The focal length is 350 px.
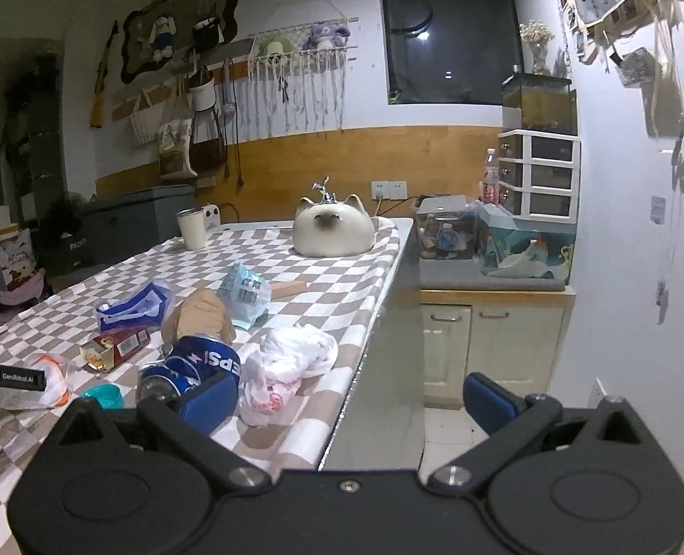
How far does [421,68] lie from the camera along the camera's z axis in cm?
144.7

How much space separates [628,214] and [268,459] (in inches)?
35.17

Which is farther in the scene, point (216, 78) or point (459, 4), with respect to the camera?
point (216, 78)

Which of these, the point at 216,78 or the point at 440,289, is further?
the point at 216,78

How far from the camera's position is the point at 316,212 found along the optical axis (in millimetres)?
710

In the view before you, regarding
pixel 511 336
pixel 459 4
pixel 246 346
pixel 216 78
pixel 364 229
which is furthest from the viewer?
pixel 216 78

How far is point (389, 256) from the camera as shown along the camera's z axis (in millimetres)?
655

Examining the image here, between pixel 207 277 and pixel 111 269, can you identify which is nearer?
pixel 207 277

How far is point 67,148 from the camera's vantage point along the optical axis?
1.783m

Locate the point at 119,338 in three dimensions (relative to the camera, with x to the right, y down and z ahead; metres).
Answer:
(-0.273, 0.072, 0.365)

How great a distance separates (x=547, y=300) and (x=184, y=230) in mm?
1131

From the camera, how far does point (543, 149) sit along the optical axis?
0.921 meters

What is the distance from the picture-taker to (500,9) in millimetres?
1246

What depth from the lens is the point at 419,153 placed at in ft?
5.064

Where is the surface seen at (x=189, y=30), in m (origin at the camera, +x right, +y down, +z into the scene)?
(-0.900, -1.452, 1.547)

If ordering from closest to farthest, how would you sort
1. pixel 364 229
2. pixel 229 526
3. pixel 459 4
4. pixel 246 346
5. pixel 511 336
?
pixel 229 526 → pixel 246 346 → pixel 364 229 → pixel 511 336 → pixel 459 4

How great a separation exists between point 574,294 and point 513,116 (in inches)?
25.11

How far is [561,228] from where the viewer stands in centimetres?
98.1

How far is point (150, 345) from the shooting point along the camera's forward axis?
0.403 metres

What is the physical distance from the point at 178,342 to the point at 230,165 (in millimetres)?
1681

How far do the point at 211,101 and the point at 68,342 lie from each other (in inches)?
65.15

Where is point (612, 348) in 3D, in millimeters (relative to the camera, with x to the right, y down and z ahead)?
(699, 179, 701)

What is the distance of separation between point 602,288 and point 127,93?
2691 millimetres
